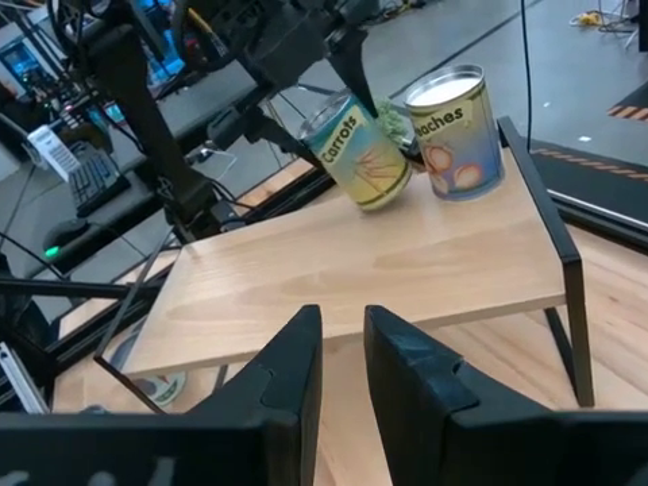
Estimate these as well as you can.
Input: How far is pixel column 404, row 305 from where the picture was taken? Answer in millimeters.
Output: 339 millimeters
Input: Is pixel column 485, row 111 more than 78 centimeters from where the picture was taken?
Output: no
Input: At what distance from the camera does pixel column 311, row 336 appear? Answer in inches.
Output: 3.3 inches
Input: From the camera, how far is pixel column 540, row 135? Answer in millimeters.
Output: 2138 millimeters
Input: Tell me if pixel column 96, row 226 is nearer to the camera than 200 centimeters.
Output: yes
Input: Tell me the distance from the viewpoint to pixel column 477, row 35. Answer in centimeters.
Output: 330.1 centimeters
